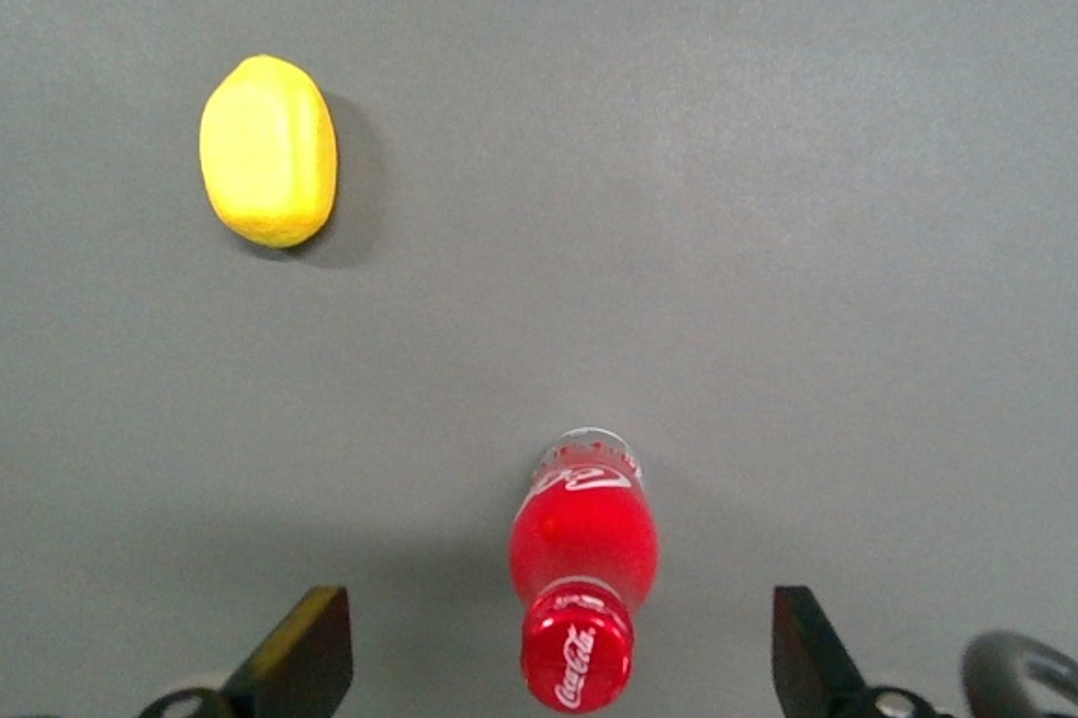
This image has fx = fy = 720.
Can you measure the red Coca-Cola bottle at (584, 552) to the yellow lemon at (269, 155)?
about 21.5 centimetres
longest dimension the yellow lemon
about 8.0 centimetres
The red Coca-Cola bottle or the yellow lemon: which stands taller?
the red Coca-Cola bottle
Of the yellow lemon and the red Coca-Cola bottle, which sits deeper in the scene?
the yellow lemon
